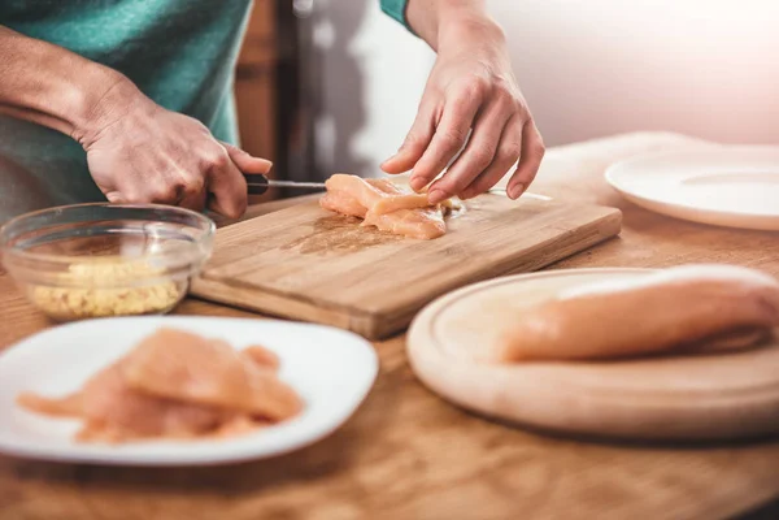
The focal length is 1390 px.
how far apart the chicken breast at (x=386, y=207) and the wooden cutting board at (x=386, y=264)
A rough figure will do.
I get 90 millimetres.

Estimate the camera's range to the wooden cutting board at (x=386, y=264). A rough figure will do.
Roughly 957 millimetres.

Depth reading at the chicken breast at (x=386, y=207)? A rough figure will do.
I'd estimate 1037 millimetres.

